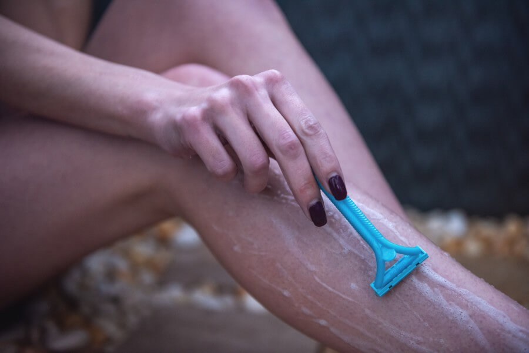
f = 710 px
longest extent of the razor head (m) = 0.040
the razor head camera depth (m) = 0.446
